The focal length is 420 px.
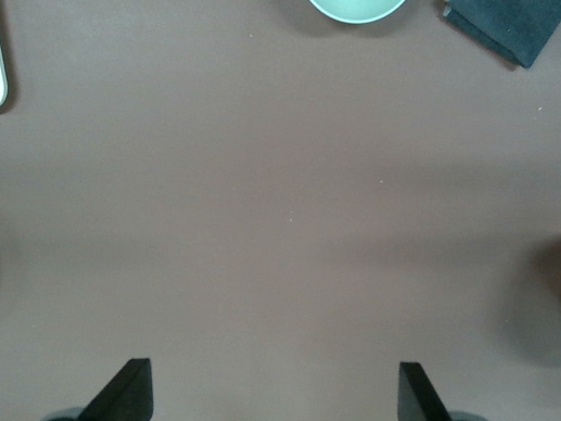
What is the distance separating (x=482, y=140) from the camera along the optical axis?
0.471 metres

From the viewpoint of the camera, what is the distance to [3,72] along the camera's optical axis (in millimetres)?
472

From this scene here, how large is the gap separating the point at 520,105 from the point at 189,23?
37.4cm

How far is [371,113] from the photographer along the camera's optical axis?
1.539ft

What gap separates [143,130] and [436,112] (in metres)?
0.333

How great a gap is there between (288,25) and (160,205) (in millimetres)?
253

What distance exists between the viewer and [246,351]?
57.3 centimetres

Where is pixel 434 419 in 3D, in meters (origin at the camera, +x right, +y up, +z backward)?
(0.042, -0.057, -0.110)

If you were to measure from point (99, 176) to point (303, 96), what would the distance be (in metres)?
0.257

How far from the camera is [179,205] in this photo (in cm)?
51.4

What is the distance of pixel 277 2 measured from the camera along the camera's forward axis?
441mm

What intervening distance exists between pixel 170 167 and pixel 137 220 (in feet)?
0.267

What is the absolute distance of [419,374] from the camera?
0.132m

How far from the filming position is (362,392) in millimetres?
585

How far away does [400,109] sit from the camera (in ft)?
1.527

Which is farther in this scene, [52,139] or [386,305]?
[386,305]

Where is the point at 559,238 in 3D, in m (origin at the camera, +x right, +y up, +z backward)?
(0.349, -0.034, -0.501)

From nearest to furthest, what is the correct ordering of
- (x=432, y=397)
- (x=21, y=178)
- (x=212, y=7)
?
(x=432, y=397)
(x=212, y=7)
(x=21, y=178)

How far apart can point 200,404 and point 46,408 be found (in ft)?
0.736

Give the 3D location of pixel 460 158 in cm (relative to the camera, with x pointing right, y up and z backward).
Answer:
(21.1, 6.0, -47.8)

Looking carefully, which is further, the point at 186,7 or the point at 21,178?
the point at 21,178

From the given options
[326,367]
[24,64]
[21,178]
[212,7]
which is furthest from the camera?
[326,367]

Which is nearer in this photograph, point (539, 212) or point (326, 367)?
point (539, 212)
